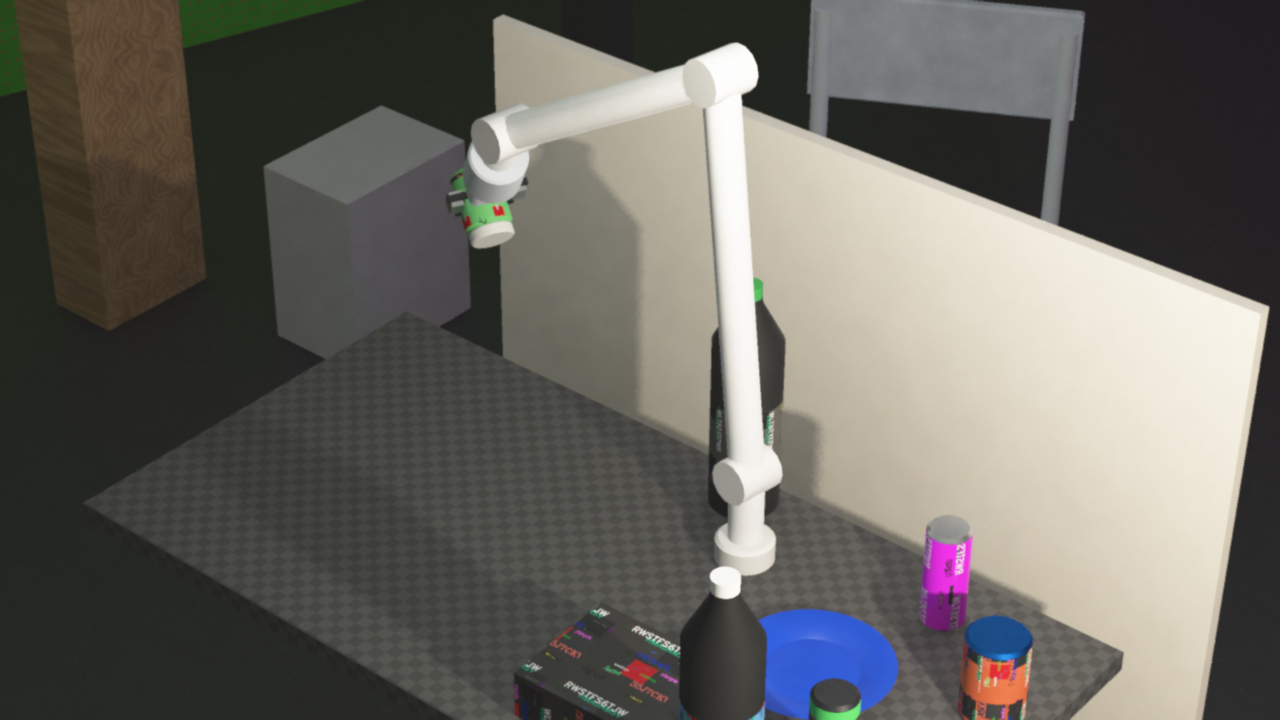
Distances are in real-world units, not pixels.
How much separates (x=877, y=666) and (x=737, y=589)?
1.338 ft

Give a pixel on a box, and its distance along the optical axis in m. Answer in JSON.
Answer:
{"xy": [602, 673], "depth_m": 2.836}

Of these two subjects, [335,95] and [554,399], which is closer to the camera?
[554,399]

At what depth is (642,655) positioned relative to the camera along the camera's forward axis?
112.67 inches

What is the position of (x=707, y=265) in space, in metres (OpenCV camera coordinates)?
(0.089, -0.125, 3.439)

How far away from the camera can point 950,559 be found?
9.622 ft

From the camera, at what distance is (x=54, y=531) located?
428.1 centimetres

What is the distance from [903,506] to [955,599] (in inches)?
17.19

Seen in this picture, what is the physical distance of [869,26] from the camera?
405.7 cm

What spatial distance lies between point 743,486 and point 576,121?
1.513 ft

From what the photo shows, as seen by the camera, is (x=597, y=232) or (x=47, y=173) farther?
(x=47, y=173)

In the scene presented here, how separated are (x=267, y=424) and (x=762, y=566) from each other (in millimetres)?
693

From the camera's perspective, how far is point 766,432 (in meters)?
3.108

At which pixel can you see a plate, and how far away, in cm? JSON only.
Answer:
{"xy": [823, 655], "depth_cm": 295.4}

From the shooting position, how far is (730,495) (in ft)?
9.934

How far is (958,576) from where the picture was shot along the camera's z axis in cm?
294.9

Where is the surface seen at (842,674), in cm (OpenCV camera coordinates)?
(22.7, 35.3, 292.6)

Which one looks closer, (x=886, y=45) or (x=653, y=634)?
(x=653, y=634)

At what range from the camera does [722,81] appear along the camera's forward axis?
9.097 feet
